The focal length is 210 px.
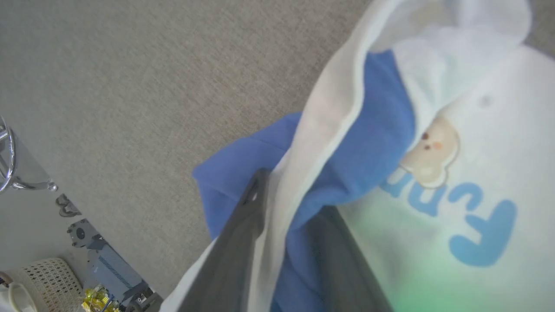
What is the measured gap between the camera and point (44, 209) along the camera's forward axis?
71.7 cm

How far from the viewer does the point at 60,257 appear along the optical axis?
703 mm

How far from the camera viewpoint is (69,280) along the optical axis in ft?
2.13

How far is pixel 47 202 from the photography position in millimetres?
714

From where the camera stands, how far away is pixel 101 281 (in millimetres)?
435

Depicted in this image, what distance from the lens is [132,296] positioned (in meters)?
0.41

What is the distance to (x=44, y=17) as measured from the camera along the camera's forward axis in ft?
0.47
